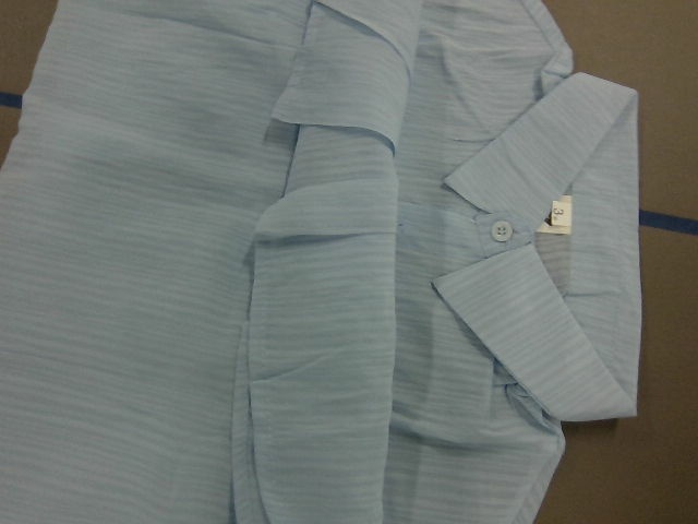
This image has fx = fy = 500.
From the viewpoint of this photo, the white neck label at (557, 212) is 301 mm away.
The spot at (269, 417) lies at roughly 265 mm from the camera.
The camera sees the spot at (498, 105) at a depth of 322 mm.
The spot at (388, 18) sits 330 mm from the camera.
